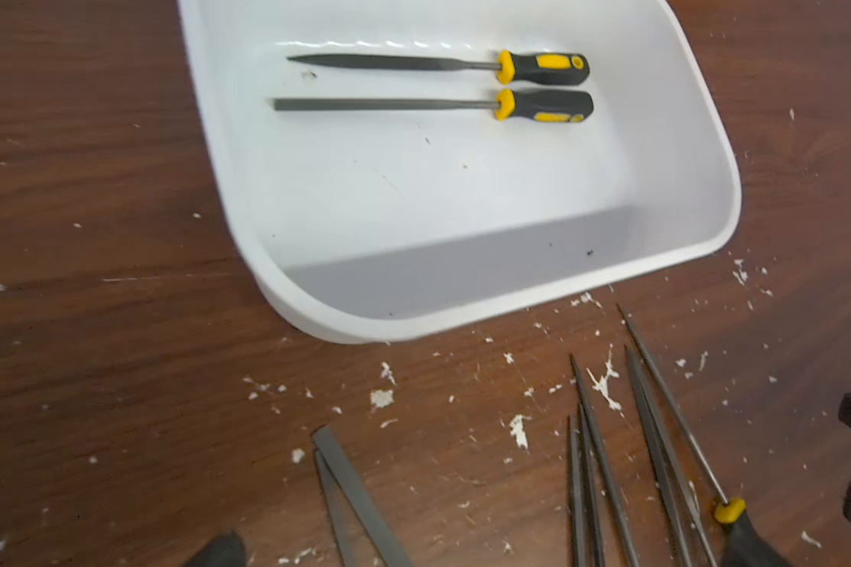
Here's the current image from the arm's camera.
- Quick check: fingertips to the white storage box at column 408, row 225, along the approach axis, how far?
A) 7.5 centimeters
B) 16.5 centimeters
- B
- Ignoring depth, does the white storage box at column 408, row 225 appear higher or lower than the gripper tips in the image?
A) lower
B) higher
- B
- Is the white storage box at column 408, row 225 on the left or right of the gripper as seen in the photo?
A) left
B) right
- A
